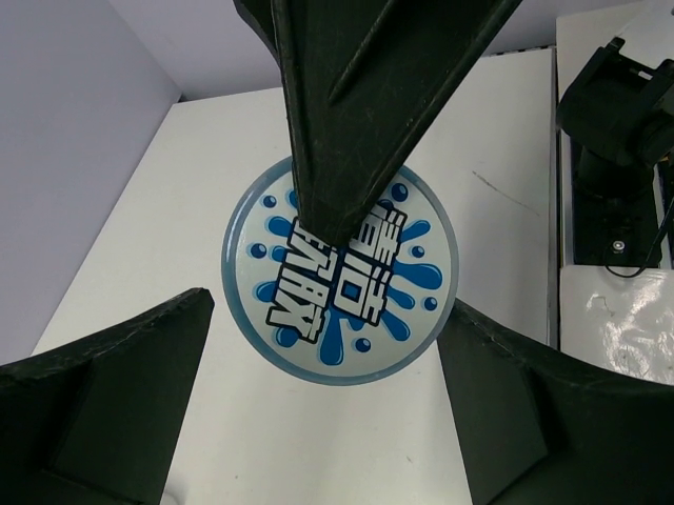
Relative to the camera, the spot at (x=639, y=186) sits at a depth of 391 millimetres.
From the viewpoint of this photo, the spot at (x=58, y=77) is 641 millimetres away.
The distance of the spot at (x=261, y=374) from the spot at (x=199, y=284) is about 173 millimetres.
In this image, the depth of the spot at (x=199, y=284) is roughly 567 millimetres.
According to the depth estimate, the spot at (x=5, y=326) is 589 millimetres from the camera.
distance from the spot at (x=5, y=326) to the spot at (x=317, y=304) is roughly 681 millimetres
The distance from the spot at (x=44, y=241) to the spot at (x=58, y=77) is 259 millimetres.
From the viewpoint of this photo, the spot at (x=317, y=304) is 108 millimetres away.
